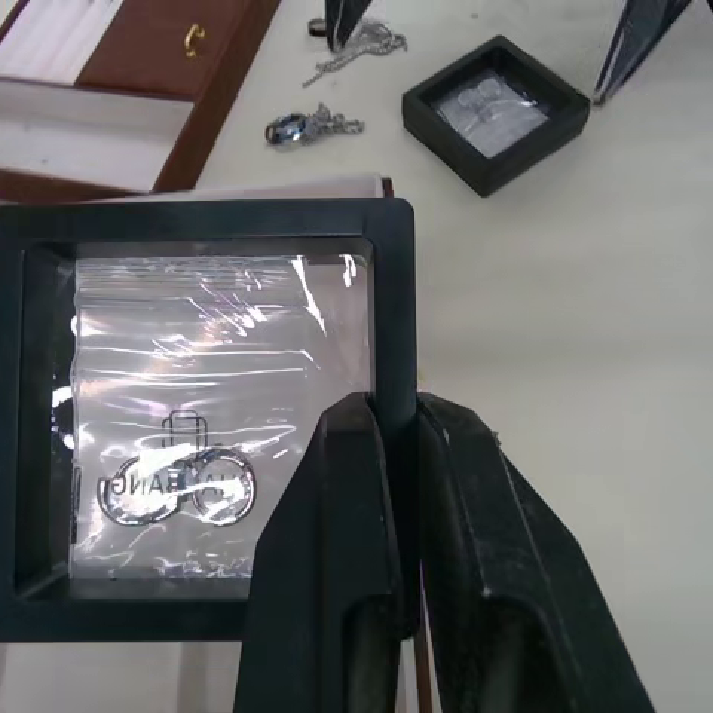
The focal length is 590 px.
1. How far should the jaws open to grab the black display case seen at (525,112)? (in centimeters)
7.2 centimeters.
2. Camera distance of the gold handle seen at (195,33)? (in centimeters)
33.1 centimeters.
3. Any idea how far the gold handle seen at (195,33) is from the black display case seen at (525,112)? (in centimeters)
18.9 centimeters.
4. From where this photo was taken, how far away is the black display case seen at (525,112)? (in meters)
0.310 meters.
